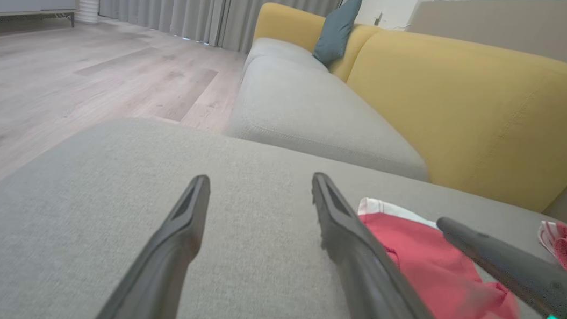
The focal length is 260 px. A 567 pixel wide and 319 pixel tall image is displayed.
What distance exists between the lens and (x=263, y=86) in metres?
0.895

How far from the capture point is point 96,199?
25.6cm

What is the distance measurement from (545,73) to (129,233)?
0.862 m

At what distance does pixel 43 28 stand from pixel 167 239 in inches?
116.73

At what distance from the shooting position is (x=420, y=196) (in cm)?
46.2

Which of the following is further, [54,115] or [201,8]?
[201,8]

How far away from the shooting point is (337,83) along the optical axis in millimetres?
1328

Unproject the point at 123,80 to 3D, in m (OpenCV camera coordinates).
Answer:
(-0.974, -0.480, 1.510)

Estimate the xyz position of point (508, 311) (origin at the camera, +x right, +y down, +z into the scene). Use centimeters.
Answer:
(18.1, 12.2, 21.6)

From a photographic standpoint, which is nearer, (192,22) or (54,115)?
(54,115)

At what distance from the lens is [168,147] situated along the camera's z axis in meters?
0.376

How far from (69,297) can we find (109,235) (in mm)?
60

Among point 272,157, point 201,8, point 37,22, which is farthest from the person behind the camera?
point 201,8

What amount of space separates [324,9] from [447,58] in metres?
2.993

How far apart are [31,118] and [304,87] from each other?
1.077 meters

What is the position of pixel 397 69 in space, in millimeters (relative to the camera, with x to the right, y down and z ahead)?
(471, -373, 1129)

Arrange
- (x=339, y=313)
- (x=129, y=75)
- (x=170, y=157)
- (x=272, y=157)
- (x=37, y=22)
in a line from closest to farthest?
(x=339, y=313) < (x=170, y=157) < (x=272, y=157) < (x=129, y=75) < (x=37, y=22)

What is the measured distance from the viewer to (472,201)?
1.694 feet

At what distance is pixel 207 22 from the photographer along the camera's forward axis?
332.0cm

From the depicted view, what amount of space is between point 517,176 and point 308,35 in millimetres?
2371

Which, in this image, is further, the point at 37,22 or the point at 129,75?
the point at 37,22

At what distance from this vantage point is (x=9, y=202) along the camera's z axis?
0.228 m

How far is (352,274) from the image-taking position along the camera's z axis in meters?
0.072
